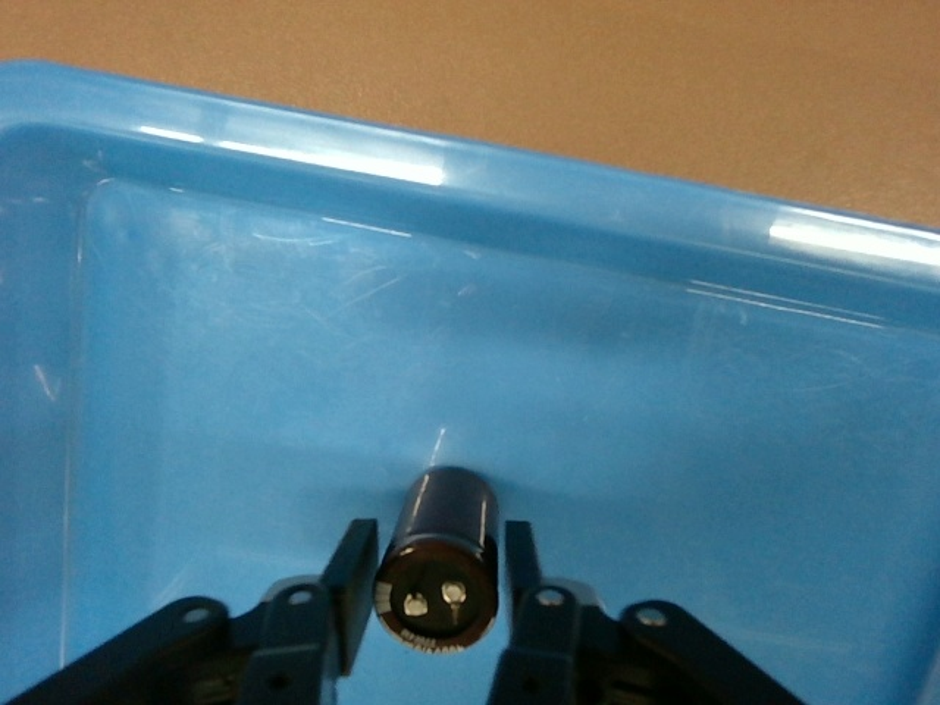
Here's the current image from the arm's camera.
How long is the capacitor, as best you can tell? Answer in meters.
0.052
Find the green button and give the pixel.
no green button in this image
